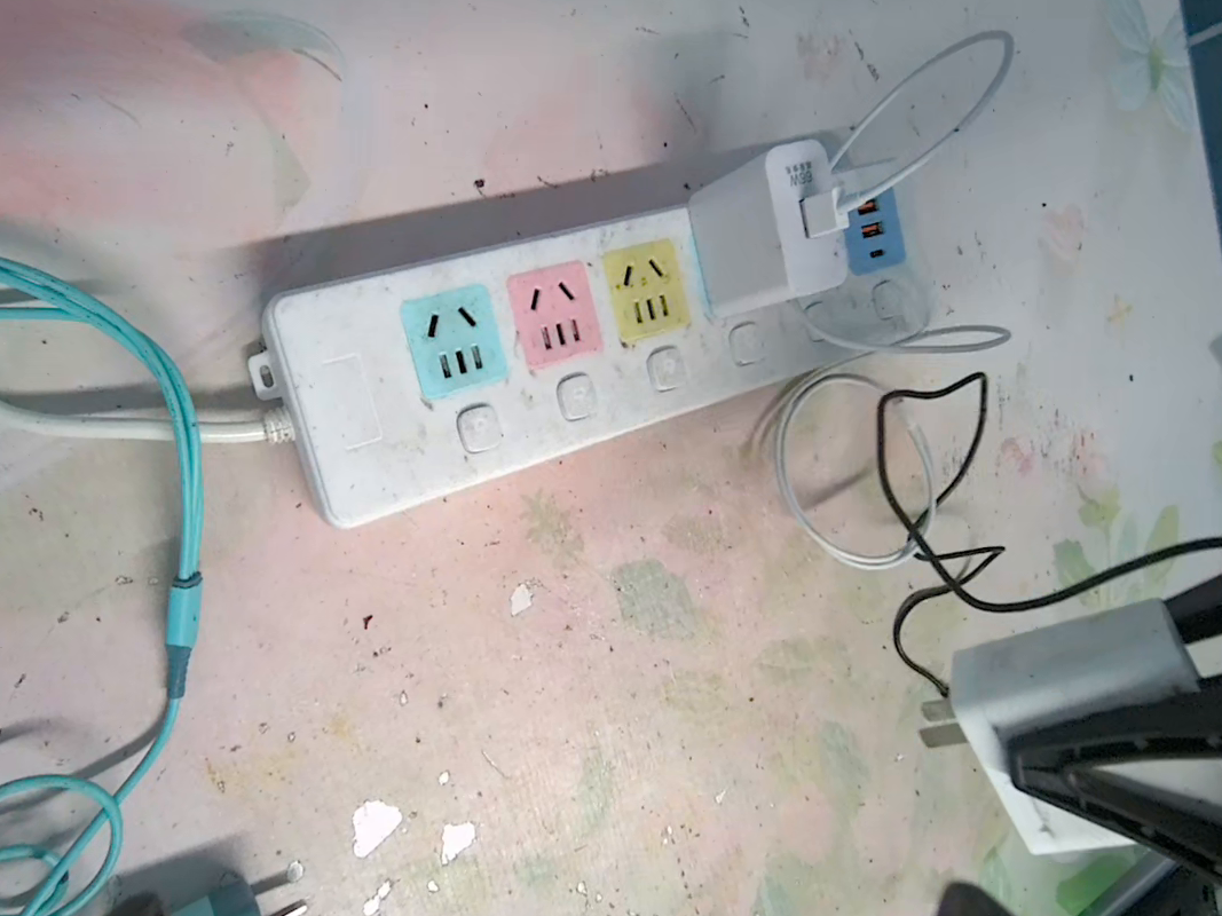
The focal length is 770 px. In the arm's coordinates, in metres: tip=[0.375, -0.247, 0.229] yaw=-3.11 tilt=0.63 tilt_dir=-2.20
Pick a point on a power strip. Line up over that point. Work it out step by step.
Power strip: at (449, 372)
Where the gripper would land: (321, 613)
Offset right in the image: about 0.040 m
Offset up in the image: about 0.082 m
Image right, in the arm's axes = (cos(yaw), sin(yaw)) = (cos(-3.11), sin(-3.11)) = (-1.000, -0.032)
Image up, in the arm's axes = (-sin(yaw), cos(yaw)) = (0.032, -1.000)
Move = offset right * image right + offset up * image up = 0.040 * (-1.000, -0.032) + 0.082 * (0.032, -1.000) = (-0.037, -0.083) m
New position = tip + move = (0.375, -0.247) + (-0.037, -0.083) = (0.338, -0.330) m
Length of the move = sqrt((-0.037)^2 + (-0.083)^2) = 0.091 m
Lined up before the move (within 0.02 m)? 0.091 >= 0.02, so no
